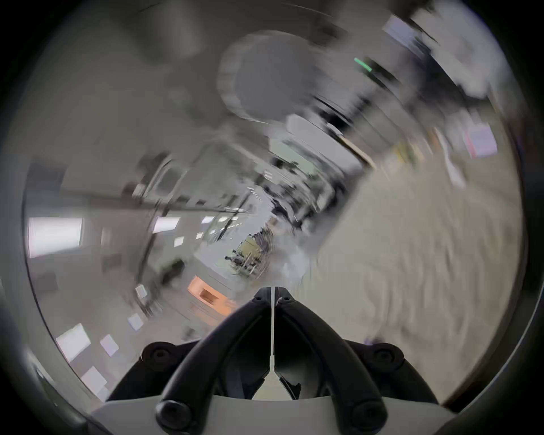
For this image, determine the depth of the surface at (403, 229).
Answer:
Estimated at 19.5 inches.
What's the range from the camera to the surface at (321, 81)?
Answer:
Roughly 39.7 inches from the viewpoint.
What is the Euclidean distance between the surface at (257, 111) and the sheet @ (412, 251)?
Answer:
Looks like 55.5 inches.
